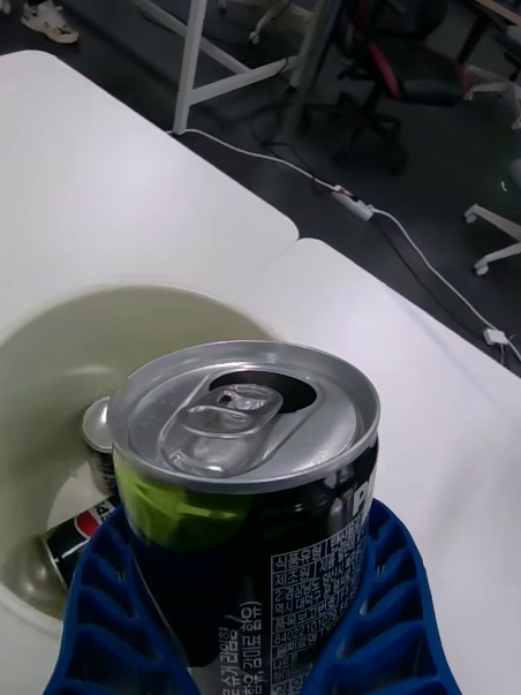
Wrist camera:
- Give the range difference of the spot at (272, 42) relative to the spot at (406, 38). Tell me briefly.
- The gap is 0.77 meters.
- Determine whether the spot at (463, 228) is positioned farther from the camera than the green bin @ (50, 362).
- yes
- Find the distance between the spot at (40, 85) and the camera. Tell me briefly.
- I'd estimate 0.76 meters.
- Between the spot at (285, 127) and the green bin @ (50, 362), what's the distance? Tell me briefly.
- Roughly 2.48 meters in a straight line.
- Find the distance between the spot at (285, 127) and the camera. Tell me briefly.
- Approximately 2.45 meters.
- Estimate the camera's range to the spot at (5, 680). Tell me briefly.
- That's 0.34 meters.
